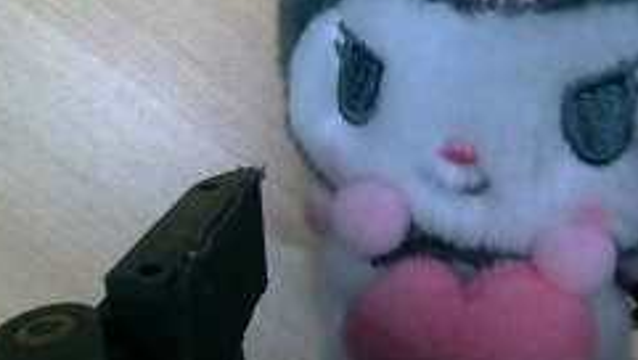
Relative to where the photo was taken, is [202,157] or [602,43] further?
[202,157]

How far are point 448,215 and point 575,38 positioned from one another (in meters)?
0.02

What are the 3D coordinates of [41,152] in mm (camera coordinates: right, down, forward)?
(-58, -6, 131)

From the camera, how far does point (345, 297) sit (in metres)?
0.07

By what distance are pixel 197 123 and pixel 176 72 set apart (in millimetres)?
11

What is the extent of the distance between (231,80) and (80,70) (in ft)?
0.10

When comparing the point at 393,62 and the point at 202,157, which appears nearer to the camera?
the point at 393,62

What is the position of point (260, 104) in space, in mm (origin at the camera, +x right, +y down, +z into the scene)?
(-11, -15, 120)

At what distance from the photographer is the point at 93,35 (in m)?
0.13

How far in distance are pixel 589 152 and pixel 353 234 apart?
2.9cm

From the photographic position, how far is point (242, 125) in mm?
122

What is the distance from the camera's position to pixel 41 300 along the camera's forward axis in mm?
135

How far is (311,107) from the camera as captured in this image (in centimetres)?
8.0

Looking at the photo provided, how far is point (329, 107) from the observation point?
3.08 inches

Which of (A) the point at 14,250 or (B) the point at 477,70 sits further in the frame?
(A) the point at 14,250

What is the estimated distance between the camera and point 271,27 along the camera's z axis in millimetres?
118

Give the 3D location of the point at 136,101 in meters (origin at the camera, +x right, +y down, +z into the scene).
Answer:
(-0.037, -0.016, 0.126)

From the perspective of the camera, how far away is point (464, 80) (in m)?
0.07

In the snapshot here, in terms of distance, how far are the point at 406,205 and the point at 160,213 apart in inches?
3.01

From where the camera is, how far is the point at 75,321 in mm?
71

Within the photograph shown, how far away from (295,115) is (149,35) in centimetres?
5.4
